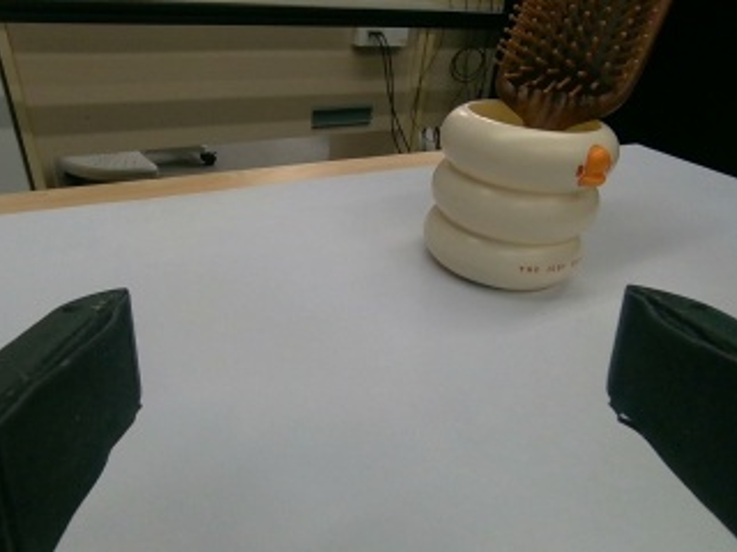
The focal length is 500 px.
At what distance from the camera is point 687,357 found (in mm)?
78

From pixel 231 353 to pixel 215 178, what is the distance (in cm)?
28.6

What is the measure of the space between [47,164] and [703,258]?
1395 mm

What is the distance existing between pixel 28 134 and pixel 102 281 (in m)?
1.166

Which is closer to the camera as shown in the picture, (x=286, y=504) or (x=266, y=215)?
(x=286, y=504)

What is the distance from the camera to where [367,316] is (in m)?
0.287

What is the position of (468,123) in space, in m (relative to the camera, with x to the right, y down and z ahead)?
(0.057, -0.088, 0.293)

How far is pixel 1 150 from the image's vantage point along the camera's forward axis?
3.659 feet

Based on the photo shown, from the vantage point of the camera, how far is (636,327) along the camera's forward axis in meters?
0.087

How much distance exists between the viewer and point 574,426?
0.234 meters

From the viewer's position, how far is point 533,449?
0.219m

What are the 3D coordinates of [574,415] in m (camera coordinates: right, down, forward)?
(0.094, 0.064, 0.240)

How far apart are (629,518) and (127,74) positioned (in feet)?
4.559

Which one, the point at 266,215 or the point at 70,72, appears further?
the point at 70,72

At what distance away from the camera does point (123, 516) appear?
16.7 centimetres

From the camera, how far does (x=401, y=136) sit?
174.2 cm

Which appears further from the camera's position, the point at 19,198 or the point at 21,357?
the point at 19,198

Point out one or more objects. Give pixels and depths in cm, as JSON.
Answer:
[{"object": "cup", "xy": [517, 194], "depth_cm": 29.3}]
